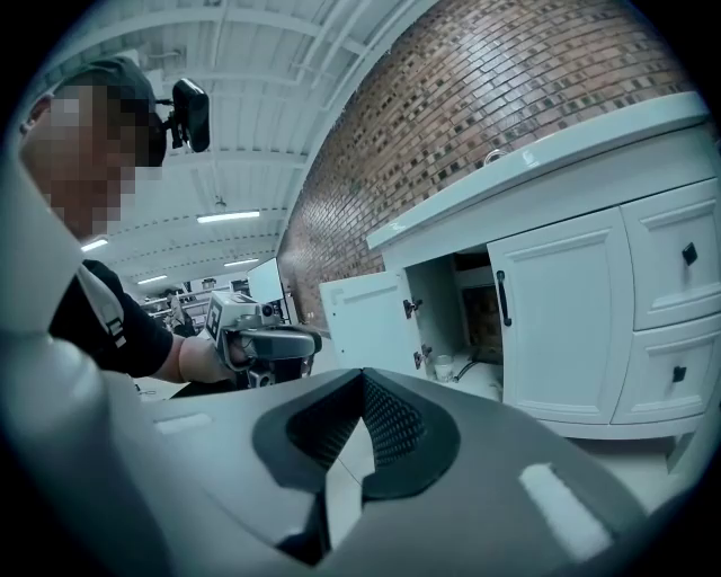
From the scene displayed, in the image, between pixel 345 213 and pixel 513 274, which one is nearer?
pixel 513 274

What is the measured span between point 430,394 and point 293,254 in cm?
370.6

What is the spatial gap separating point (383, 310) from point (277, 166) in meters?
2.915

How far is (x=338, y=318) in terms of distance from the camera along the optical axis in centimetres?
41.9

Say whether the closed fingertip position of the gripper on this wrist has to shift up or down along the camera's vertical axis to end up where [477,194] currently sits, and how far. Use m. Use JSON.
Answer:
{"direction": "up", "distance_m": 0.244}

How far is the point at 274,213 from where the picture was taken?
3.309 metres

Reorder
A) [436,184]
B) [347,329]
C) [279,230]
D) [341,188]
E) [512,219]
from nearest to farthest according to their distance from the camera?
[512,219]
[347,329]
[436,184]
[341,188]
[279,230]

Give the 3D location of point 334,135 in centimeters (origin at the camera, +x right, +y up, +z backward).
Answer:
(-31.5, 171.5, -155.8)

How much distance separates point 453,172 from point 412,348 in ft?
2.789

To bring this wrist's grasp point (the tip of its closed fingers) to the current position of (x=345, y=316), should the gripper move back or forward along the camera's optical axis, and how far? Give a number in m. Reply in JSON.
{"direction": "forward", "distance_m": 0.322}

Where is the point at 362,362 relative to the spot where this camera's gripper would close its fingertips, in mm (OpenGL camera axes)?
(8, -151, -326)

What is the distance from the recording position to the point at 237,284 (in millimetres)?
4178

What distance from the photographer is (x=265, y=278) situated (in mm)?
3293

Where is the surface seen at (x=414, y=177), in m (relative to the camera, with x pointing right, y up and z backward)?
(0.317, 0.658, -0.906)

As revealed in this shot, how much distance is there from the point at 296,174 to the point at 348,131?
4.991ft

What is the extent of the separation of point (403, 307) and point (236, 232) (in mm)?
4609

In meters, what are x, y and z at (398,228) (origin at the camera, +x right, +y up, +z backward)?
(0.107, 0.170, -0.479)

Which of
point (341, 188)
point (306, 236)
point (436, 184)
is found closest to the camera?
point (436, 184)

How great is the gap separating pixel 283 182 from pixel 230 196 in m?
1.044

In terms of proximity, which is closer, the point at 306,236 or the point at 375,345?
the point at 375,345

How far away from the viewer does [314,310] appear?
2833mm

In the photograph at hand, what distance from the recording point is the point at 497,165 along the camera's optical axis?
237 millimetres

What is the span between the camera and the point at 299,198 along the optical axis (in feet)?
8.933

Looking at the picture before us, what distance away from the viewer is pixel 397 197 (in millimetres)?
1056

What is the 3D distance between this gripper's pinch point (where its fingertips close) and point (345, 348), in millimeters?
330

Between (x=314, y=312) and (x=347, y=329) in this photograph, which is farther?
(x=314, y=312)

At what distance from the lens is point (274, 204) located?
310.8cm
